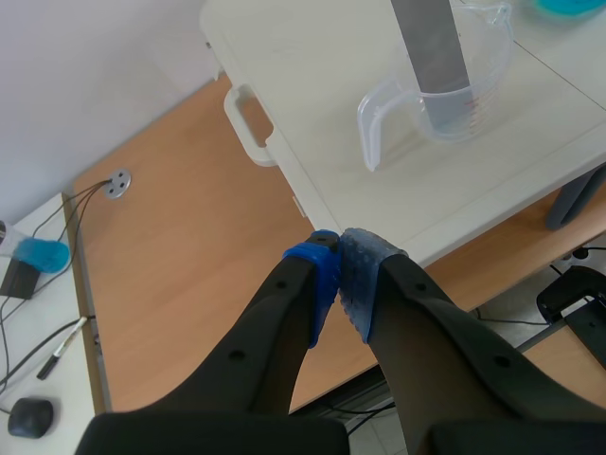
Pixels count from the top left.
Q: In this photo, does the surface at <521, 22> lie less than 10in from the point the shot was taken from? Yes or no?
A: No.
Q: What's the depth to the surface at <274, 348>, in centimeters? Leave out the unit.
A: 7.0
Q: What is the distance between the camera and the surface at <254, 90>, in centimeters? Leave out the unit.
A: 46.8
